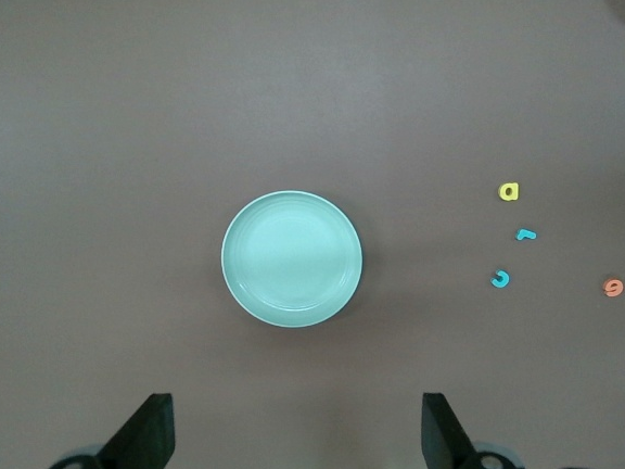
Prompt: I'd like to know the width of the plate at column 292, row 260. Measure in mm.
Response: About 197mm.

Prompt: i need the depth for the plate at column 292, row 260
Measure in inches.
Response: That's 24.1in.

